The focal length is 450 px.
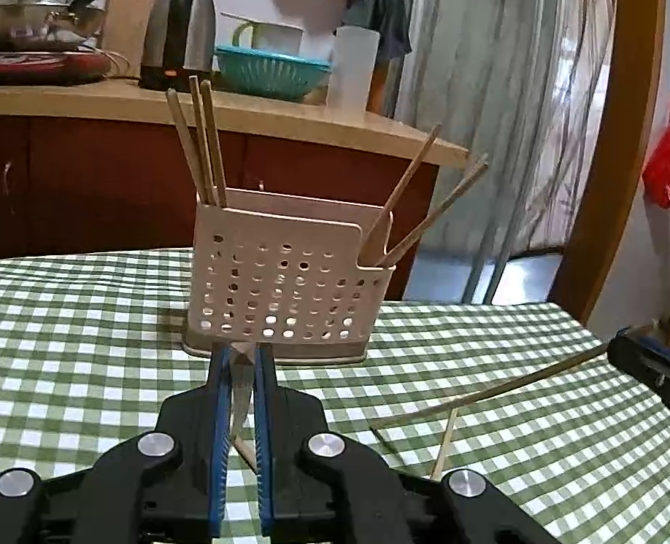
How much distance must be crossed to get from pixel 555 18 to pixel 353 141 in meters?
1.374

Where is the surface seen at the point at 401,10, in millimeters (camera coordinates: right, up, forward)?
(216, 717, 1102)

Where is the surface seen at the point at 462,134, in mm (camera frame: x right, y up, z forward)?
(535, 542, 1727)

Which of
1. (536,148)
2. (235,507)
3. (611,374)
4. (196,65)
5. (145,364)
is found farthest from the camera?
(536,148)

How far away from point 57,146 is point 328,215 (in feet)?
1.564

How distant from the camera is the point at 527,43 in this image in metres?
1.557

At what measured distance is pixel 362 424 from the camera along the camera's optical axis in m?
0.364

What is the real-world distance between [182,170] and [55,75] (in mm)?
312

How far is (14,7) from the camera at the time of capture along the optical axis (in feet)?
1.883

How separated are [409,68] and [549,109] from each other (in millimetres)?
678

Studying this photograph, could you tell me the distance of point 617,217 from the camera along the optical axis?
182.7cm

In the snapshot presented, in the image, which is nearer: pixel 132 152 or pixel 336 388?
pixel 336 388

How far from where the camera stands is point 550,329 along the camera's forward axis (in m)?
0.626

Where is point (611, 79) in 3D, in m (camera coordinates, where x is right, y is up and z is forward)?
(1.448, 0.905, 1.808)

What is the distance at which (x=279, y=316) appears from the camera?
393 mm

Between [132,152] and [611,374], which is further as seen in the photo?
[132,152]

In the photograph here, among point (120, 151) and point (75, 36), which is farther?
point (75, 36)

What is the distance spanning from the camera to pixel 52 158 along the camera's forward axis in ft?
1.955

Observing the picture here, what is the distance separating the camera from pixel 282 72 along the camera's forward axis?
2.988 ft

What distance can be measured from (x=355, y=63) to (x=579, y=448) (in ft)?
3.057

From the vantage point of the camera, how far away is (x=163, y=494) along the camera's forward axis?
0.218 ft

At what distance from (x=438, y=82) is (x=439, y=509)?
1.756 m

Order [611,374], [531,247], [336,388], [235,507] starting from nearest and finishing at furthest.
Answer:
[235,507] → [336,388] → [611,374] → [531,247]
